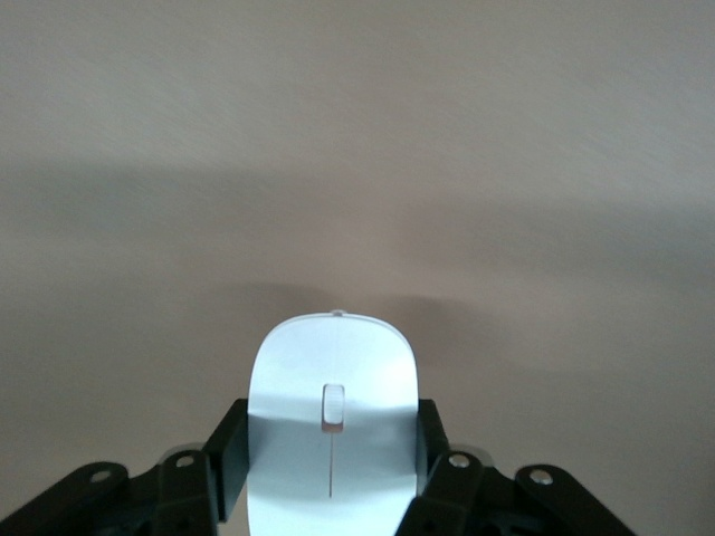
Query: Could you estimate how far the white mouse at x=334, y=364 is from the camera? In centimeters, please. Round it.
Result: 14 centimeters
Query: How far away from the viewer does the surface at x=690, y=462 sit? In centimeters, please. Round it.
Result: 20 centimeters
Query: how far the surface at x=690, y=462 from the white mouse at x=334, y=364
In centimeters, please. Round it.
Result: 19 centimeters
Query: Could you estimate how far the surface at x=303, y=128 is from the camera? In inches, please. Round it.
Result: 7 inches
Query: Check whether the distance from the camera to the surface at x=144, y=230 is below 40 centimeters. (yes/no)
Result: yes
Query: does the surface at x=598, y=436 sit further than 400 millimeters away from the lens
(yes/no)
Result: no
